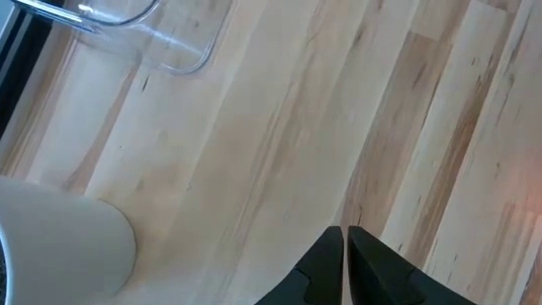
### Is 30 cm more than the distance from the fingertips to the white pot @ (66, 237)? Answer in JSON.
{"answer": true}

